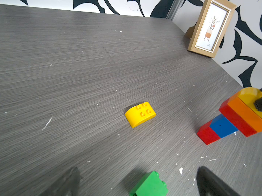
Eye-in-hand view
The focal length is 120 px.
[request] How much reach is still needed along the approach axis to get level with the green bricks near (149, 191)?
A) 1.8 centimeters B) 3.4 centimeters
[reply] B
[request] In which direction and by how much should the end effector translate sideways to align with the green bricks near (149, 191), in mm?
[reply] right by 17 millimeters
